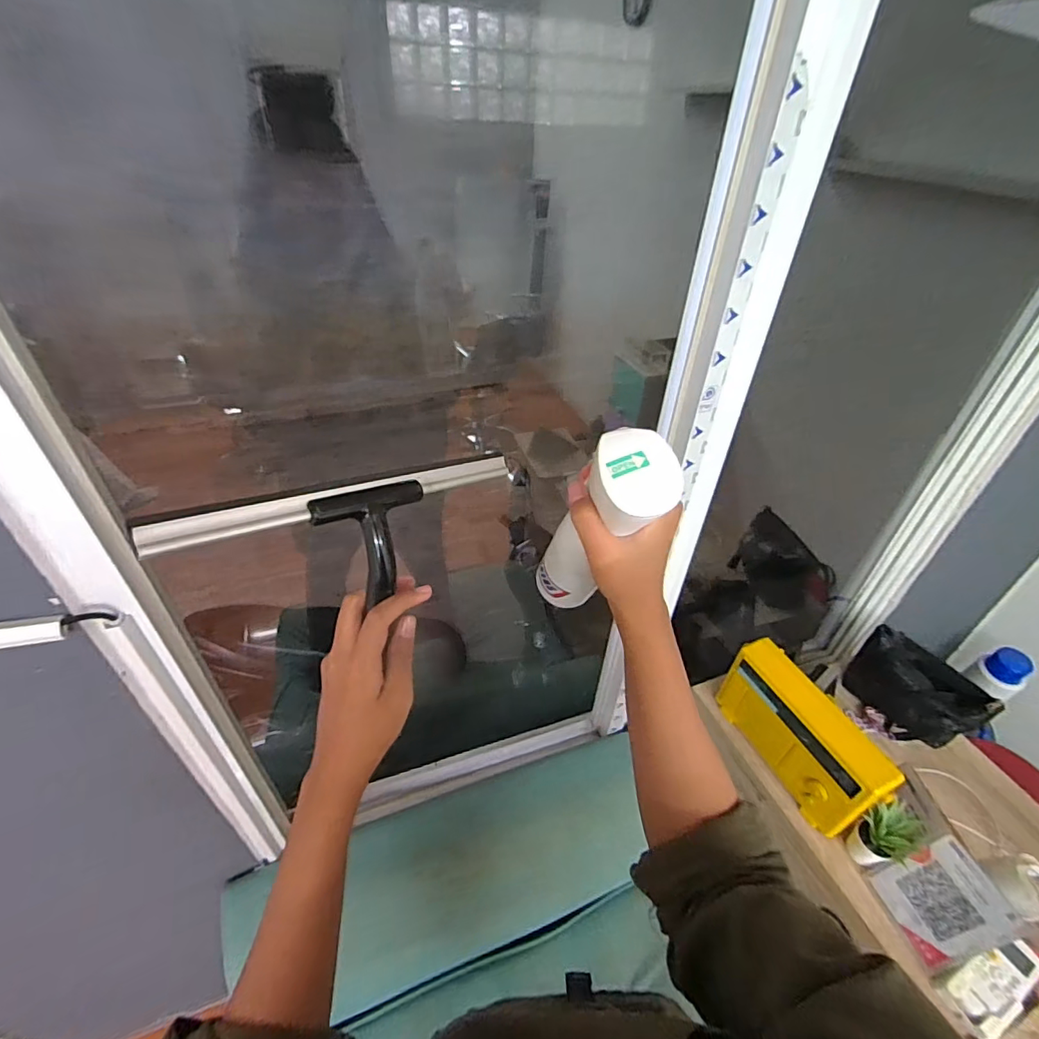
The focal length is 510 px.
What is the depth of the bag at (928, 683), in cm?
113.2
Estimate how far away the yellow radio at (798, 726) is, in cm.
86.1
